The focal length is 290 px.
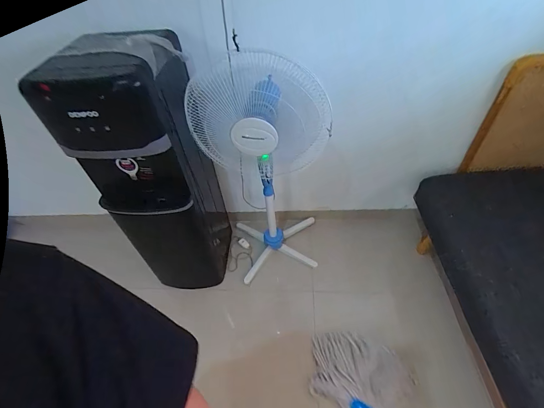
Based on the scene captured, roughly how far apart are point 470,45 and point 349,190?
773 millimetres

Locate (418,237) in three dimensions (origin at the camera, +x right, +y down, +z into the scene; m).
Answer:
(0.743, 0.168, 1.449)

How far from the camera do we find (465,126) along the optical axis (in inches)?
45.35

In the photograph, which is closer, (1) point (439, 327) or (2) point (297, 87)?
(2) point (297, 87)

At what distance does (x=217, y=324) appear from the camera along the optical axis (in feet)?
4.65

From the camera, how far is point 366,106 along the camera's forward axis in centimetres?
102.9

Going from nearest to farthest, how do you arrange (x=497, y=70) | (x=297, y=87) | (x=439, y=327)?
(x=297, y=87) < (x=497, y=70) < (x=439, y=327)

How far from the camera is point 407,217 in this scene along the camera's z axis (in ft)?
4.95

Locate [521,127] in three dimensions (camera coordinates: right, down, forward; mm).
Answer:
(996, -306, 1140)

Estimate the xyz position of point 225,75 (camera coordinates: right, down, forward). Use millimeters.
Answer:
(-139, -382, 849)

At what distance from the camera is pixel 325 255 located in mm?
1553

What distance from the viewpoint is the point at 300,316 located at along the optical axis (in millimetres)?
1413

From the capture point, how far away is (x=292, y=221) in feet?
5.66

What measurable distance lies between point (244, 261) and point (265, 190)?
48.7cm

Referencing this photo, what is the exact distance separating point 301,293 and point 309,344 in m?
0.24

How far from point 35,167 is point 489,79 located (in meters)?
1.57

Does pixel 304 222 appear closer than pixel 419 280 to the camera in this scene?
No

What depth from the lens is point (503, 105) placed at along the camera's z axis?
1.09 metres

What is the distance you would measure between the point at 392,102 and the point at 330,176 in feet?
1.66

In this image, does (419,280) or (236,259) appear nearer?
(419,280)

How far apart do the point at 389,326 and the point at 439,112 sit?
963mm

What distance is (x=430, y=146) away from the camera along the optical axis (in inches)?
48.54

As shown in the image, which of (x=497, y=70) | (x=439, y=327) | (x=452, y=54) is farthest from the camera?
(x=439, y=327)
